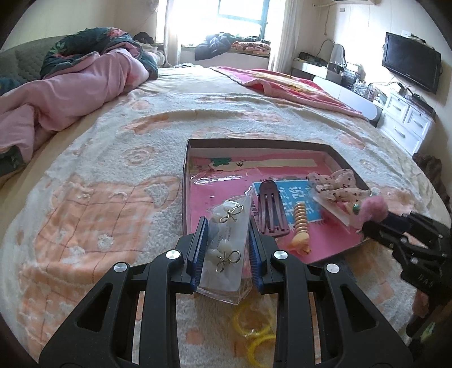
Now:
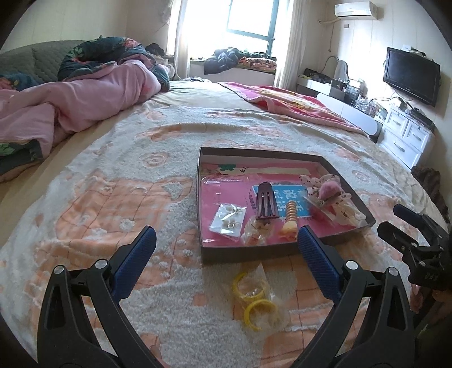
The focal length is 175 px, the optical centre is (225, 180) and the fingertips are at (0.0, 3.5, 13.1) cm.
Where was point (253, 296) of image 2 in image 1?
[258, 333]
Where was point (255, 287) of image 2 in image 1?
[261, 323]
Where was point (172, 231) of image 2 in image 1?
[156, 251]
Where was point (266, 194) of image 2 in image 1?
[270, 195]
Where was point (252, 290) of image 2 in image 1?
[257, 327]
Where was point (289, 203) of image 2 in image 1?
[297, 205]
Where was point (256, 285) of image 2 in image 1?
[262, 320]
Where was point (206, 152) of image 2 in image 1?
[195, 145]
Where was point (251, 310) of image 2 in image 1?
[255, 348]
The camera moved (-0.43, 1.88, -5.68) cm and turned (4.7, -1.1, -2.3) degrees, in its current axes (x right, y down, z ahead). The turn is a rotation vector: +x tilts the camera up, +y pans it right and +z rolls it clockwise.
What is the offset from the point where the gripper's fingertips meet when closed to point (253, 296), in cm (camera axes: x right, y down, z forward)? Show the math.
Match in image 1: (258, 333)
Lens distortion: too large to triangulate
Depth ≈ 14.8 cm
Right of the camera ≈ 2.8 cm
Down from the camera ≈ 11.8 cm
From the fingertips = (right, down, depth) - fingertips = (2.8, 11.8, 14.8) - (0.0, 3.5, 13.1) = (2.8, 8.3, 1.7) cm
Between the fingers? no
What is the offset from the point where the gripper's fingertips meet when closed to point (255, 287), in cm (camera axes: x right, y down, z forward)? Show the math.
Match in image 1: (261, 323)
Lens distortion: too large to triangulate
Depth ≈ 15.6 cm
Right of the camera ≈ 3.1 cm
Down from the camera ≈ 11.2 cm
From the fingertips = (right, down, depth) - fingertips = (3.1, 11.2, 15.6) - (0.0, 3.5, 13.1) = (3.1, 7.7, 2.5) cm
Between the fingers? no
